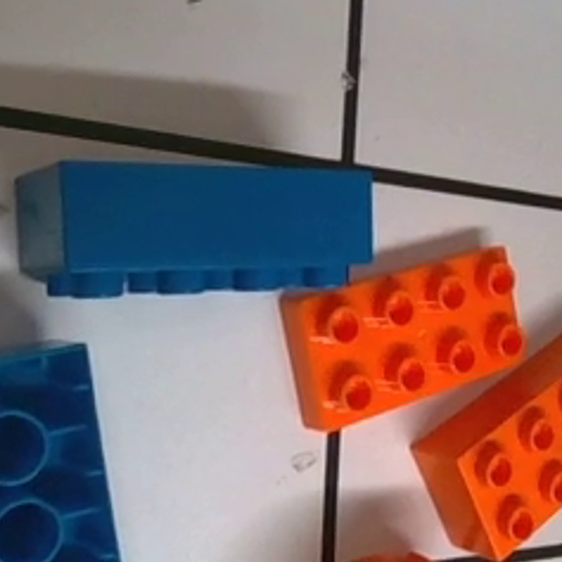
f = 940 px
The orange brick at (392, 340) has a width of 2.9 centimeters.
